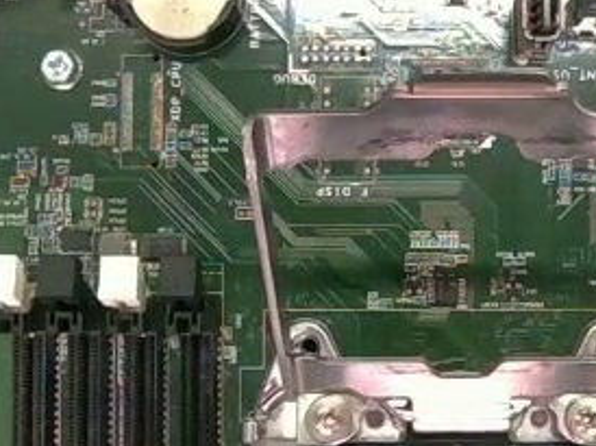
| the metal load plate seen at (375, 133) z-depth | 6 inches |
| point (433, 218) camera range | 6 inches |
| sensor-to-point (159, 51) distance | 7 inches |
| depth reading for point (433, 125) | 6 inches |
